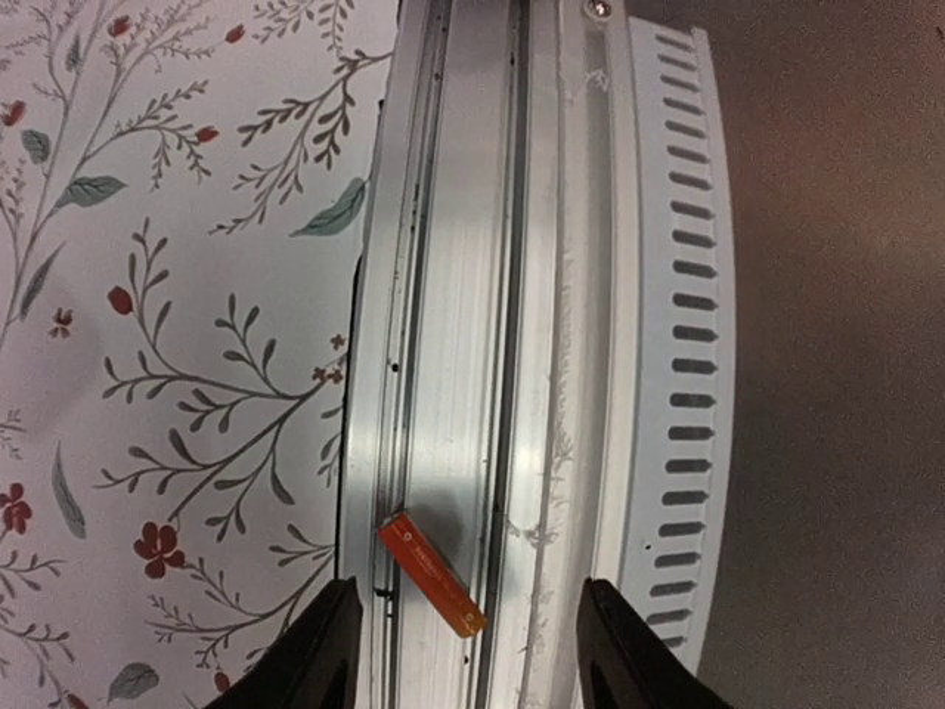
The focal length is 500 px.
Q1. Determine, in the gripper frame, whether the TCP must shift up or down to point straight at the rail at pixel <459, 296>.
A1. Up.

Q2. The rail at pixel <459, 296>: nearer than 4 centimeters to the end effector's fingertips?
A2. Nope.

